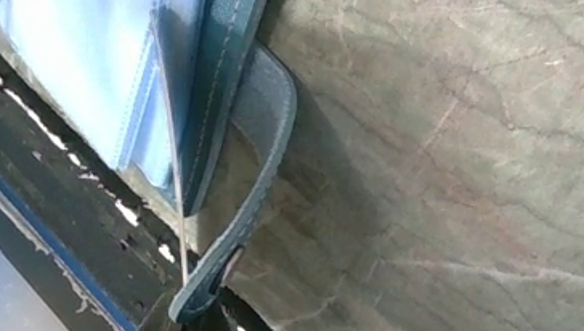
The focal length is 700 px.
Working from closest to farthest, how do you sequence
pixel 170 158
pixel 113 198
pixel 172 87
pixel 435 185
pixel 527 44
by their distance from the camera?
pixel 527 44 → pixel 435 185 → pixel 172 87 → pixel 170 158 → pixel 113 198

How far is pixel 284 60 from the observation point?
5.22 inches

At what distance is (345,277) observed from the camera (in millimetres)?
151

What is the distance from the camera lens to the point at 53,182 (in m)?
0.24

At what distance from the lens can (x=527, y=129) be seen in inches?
4.17

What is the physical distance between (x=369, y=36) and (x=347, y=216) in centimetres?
4.0

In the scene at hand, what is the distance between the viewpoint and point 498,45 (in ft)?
0.34

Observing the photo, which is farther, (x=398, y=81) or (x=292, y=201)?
(x=292, y=201)

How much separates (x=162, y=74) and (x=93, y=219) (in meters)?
0.10

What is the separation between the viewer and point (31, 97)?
0.22m

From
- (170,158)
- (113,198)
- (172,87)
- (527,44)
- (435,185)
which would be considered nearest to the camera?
(527,44)

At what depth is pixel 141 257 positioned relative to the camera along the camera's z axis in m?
0.22

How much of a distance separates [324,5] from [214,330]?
0.188 feet

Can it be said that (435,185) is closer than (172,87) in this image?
Yes

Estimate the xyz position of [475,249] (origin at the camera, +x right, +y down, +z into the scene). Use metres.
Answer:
(0.031, 0.015, 0.123)

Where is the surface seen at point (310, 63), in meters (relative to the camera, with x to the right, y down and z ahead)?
(0.003, -0.018, 0.129)

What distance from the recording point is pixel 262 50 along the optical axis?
0.435 ft

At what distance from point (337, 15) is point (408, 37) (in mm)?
14

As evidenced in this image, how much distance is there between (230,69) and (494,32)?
5.2 cm

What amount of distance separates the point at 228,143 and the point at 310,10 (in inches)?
1.69

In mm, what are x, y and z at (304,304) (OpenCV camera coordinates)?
(3, 34, 167)

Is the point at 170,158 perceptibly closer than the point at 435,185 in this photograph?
No

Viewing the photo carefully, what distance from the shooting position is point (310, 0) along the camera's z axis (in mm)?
122
